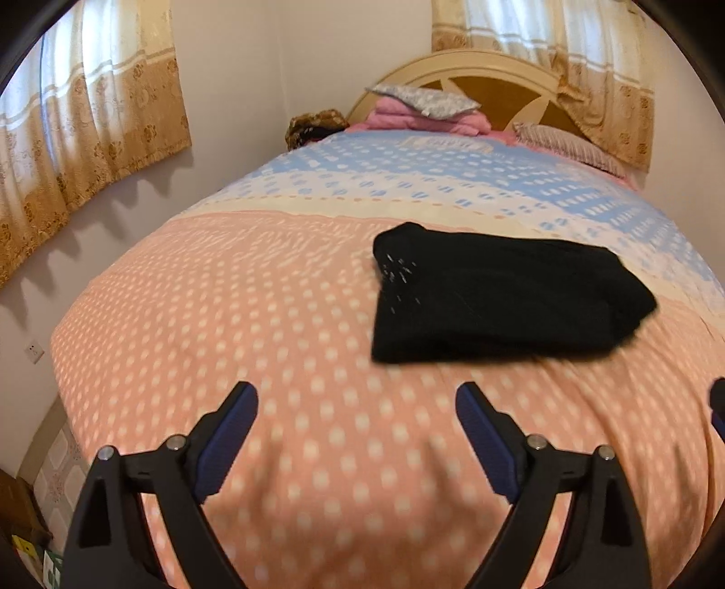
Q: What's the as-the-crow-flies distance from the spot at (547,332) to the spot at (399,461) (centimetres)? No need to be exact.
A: 13 cm
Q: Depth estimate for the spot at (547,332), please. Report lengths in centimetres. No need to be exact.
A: 16 cm
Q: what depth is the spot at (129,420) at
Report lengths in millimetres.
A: 145 mm
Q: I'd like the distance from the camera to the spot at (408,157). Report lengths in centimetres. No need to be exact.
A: 58 cm
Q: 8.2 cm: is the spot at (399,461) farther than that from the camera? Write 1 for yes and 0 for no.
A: 1
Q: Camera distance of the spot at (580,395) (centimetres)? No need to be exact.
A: 14 cm
